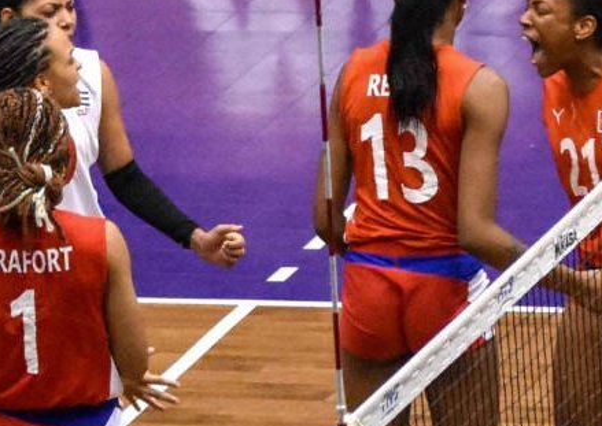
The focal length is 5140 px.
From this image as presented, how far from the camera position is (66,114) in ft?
46.4

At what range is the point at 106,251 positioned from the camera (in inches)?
466

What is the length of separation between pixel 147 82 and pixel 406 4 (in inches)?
634

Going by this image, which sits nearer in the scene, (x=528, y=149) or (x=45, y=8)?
(x=45, y=8)

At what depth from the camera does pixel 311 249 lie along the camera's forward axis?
24.1m

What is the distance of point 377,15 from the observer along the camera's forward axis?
31297 millimetres

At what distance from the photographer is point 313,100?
94.2ft

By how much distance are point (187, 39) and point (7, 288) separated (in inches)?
764

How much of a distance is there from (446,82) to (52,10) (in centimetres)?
140

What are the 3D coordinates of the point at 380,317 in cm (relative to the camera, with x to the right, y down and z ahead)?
(22, 28, 1390)

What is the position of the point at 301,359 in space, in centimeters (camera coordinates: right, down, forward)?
(0, 60, 2106)

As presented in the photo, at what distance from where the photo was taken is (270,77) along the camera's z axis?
97.3ft

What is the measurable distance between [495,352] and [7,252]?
2.30 m

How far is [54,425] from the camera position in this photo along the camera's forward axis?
12076mm

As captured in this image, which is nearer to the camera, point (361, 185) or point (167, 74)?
point (361, 185)

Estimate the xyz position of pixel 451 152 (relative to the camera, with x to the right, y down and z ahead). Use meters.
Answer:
(0.40, -0.16, 13.60)

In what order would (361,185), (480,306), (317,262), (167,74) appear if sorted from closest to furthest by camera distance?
(480,306) < (361,185) < (317,262) < (167,74)

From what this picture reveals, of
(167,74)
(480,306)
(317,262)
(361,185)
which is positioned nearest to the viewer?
(480,306)

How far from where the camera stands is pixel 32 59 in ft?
42.2

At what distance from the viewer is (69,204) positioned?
14.1 meters

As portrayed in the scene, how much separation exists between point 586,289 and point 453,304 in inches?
18.5

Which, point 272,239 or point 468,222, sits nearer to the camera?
point 468,222

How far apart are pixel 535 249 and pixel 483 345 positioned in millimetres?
1404
